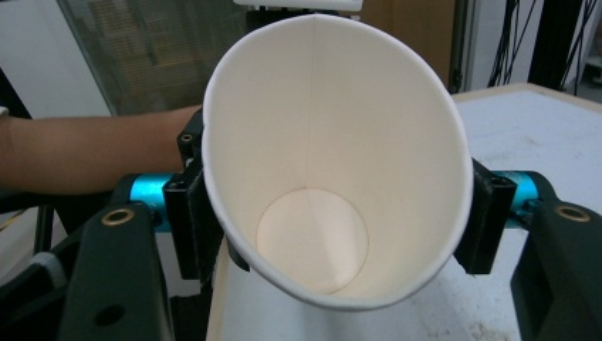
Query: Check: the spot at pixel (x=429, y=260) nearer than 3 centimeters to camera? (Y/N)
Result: N
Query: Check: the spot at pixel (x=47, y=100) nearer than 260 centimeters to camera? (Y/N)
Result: Y
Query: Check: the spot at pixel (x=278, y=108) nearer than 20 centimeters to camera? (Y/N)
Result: Y
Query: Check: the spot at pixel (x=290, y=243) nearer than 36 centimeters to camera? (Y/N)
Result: Y
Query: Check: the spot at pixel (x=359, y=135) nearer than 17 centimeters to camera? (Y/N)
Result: Y
